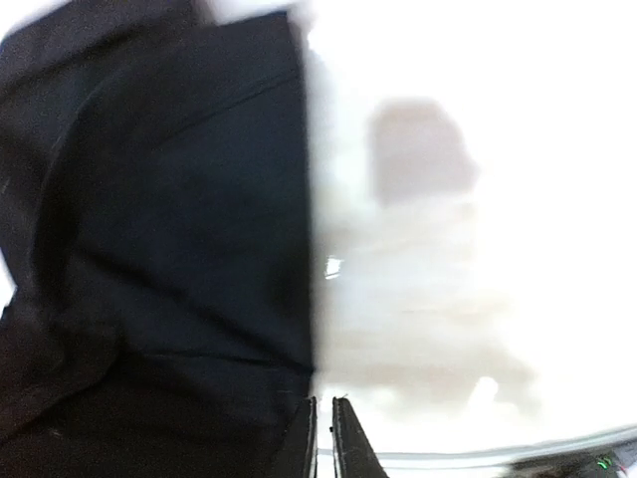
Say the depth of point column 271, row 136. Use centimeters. About 13.8 centimeters.
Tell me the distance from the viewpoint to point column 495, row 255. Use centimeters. Somewhere near 15.3 centimeters.
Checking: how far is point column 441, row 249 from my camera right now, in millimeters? 155 millimeters from the camera.
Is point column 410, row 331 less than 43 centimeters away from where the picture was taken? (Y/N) Y
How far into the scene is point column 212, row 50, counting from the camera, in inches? 4.9 inches from the camera.
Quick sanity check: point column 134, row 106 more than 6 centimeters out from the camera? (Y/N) Y
